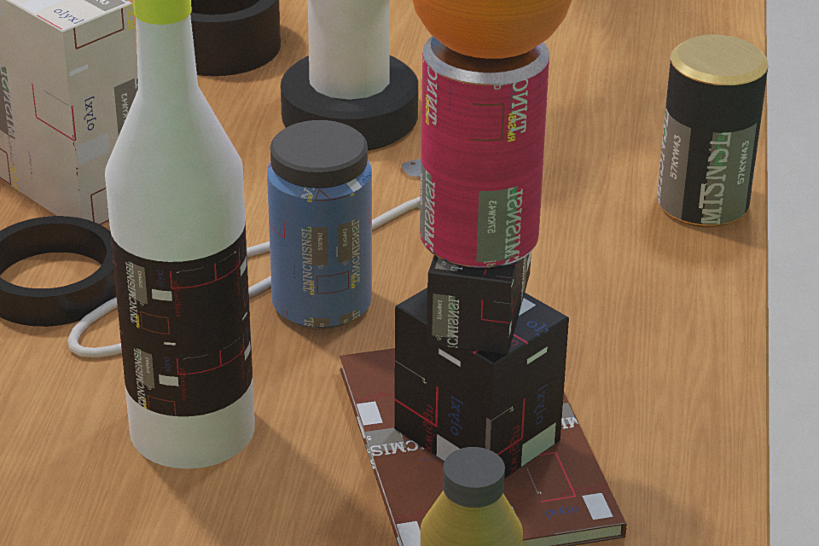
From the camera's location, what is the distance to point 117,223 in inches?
41.96

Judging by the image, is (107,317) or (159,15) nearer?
(159,15)

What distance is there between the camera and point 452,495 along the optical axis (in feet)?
3.081

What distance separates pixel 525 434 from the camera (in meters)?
1.123

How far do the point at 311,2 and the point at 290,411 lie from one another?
0.354 m

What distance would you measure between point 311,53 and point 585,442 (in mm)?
423

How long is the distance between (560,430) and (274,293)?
226 mm

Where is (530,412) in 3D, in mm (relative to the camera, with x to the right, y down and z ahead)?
(70, 80, 1116)

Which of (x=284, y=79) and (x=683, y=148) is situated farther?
(x=284, y=79)

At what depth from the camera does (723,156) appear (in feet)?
4.350

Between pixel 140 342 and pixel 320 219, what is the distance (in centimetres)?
16.0

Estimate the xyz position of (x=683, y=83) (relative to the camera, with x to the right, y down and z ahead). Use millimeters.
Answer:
(185, -128, 1307)

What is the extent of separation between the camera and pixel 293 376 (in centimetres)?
122.2

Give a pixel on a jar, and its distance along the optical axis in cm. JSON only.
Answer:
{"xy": [320, 223], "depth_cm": 120.8}

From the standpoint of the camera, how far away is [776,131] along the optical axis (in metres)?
2.875

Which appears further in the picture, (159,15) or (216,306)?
(216,306)

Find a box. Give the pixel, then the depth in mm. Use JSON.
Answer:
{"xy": [482, 386], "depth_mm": 1081}

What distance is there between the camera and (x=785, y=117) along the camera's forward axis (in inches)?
114.56

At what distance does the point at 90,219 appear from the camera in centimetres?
134.7
